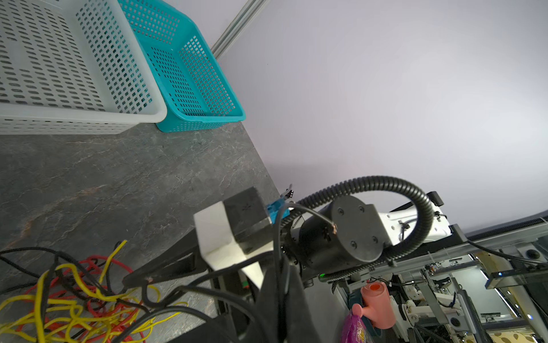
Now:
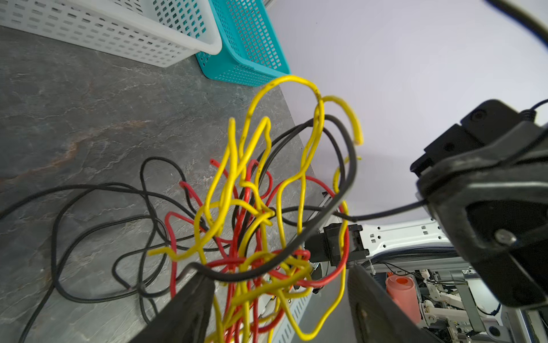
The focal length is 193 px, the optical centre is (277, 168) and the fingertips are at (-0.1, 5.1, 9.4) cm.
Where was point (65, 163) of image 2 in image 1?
[20, 242]
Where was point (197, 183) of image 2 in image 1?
[154, 232]
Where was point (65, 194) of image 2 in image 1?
[19, 271]
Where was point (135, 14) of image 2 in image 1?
[76, 111]
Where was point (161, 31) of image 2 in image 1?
[102, 118]
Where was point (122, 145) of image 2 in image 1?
[76, 214]
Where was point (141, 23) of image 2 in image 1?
[81, 117]
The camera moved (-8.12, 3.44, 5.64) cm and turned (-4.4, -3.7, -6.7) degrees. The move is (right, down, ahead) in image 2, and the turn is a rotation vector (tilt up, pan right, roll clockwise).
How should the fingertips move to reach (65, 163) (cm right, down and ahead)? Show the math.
In image 1: (20, 242)
Lens distortion: small, but non-square pixels can throw off triangulation
Depth ≈ 20.5 cm
Right of the camera = (x - centre x) × depth / focal length = (65 - 277) × 20.5 / 193 = -22.5 cm
Down from the camera = (y - centre y) × depth / focal length = (163 - 168) × 20.5 / 193 = -0.5 cm
From the fingertips = (right, down, depth) - fingertips = (-22.5, -0.5, 20.5) - (-0.1, 5.1, 9.4) = (-22.4, -5.6, 11.1) cm
Would closing now pinch that exact spot? no
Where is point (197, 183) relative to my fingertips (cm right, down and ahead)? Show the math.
In image 1: (154, 232)
Lens distortion: small
Without the rotation = (154, 232) rotated by (4.4, 3.7, 6.7) degrees = (168, 201)
Parallax in x = 168 - 197 = -29 px
Pixels from centre = 168 - 277 = -109 px
Depth = (focal length × move right - pixels from centre × move ahead) / parallax = (193 × (-8.12) - (-109) × 5.64) / (-29) = (-1567.16 - (-614.76)) / (-29) = -952.4 / (-29) = 32.8 cm
Right of the camera ≈ -13.6 cm
Down from the camera ≈ 2.3 cm
From the fingertips = (right, down, depth) - fingertips = (-13.6, 2.3, 32.8) - (-0.1, 5.1, 9.4) = (-13.5, -2.8, 23.4) cm
Would closing now pinch that exact spot? no
